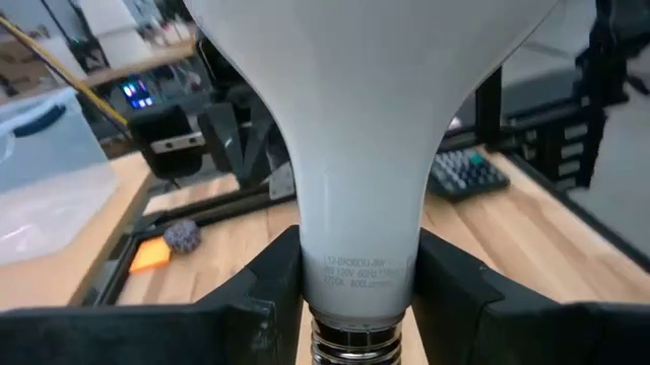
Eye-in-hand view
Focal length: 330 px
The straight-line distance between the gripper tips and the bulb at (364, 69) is 62 millimeters.
